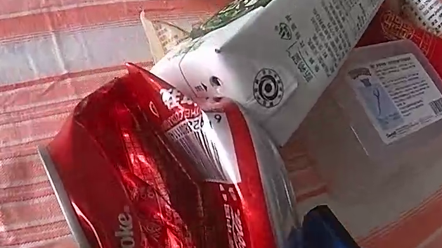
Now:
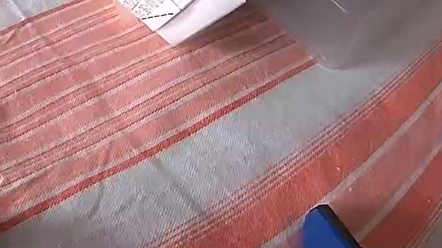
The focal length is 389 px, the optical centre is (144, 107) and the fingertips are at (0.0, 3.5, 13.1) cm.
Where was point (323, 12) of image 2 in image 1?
[348, 145]
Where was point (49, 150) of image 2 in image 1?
[61, 222]
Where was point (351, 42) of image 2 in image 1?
[367, 182]
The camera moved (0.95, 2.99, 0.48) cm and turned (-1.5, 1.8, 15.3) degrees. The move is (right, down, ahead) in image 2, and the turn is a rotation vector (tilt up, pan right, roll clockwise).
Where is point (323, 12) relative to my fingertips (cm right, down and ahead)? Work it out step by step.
Match in image 1: (348, 145)
Lens distortion: too large to triangulate
Depth ≈ 13.9 cm
Right of the camera ≈ 7.1 cm
Down from the camera ≈ -3.8 cm
From the fingertips = (right, down, depth) − fingertips = (7.1, -3.8, 13.9) − (0.0, 3.5, 13.1) = (7.1, -7.3, 0.8) cm
Would the fingertips close on that exact spot? no
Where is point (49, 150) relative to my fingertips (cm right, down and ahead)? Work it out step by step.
Match in image 1: (61, 222)
Lens distortion: small
Corrected for the turn = (61, 222) rotated by (1.5, -1.8, -15.3) degrees = (81, 231)
Shift in y = 231 − 150 = 81 px
Pixels from centre = 231 − 107 = 124 px
Depth = (focal length × move down − pixels from centre × move ahead) ÷ shift = (389 × 2.99 − 124 × 0.48) ÷ 81 = (1163.11 − 59.52) ÷ 81 = 1103.59 ÷ 81 = 13.6 cm
Right of the camera = (x − centre x) × depth ÷ focal length = (49 − 144) × 13.6 ÷ 389 = -3.3 cm
Down from the camera = (y − centre y) × depth ÷ focal length = (150 − 107) × 13.6 ÷ 389 = 1.5 cm
From the fingertips = (right, down, depth) − fingertips = (-3.3, 1.5, 13.6) − (0.0, 3.5, 13.1) = (-3.3, -2.0, 0.5) cm
Would the fingertips close on that exact spot? maybe
